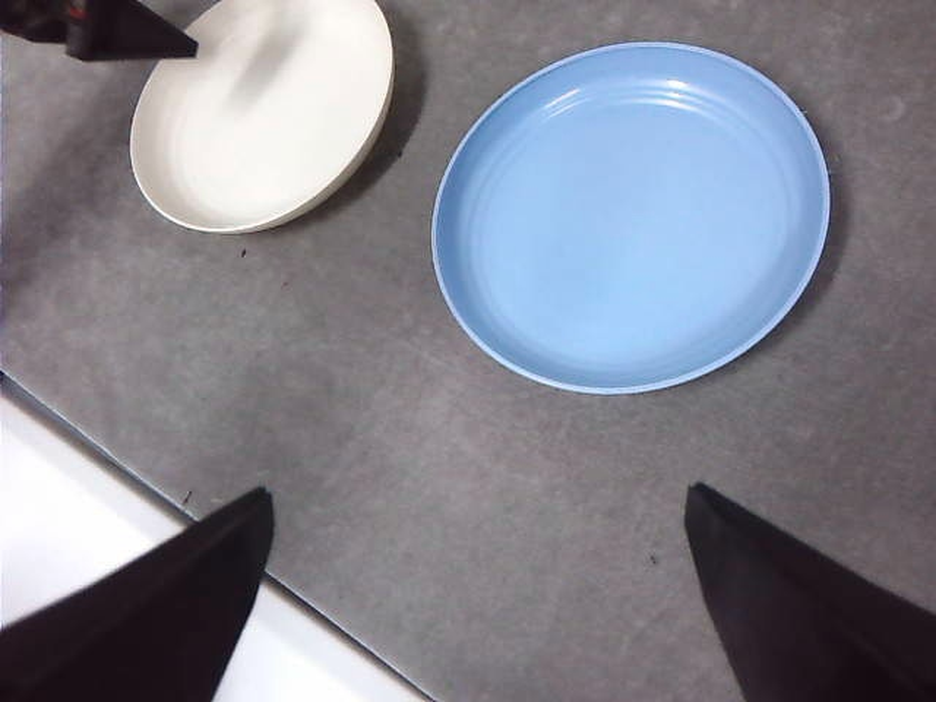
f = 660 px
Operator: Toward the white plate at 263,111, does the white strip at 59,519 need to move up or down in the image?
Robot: up
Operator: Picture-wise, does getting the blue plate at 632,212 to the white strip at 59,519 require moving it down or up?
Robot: down
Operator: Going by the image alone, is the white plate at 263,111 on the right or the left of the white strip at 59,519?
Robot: right
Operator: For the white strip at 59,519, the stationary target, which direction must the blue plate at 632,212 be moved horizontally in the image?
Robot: left
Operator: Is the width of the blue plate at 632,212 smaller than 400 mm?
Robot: yep
